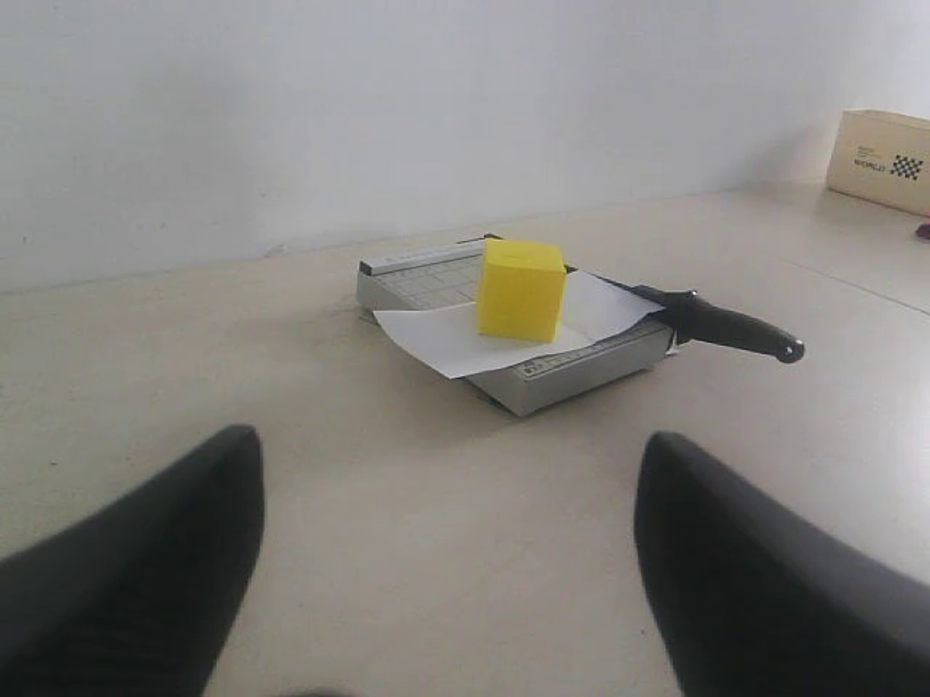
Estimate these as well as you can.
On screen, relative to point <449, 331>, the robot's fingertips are lower.
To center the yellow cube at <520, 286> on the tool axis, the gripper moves 5.6 centimeters right and 9.5 centimeters down.
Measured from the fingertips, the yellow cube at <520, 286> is 42.0 centimeters away.
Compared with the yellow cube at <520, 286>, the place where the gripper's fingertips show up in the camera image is lower.
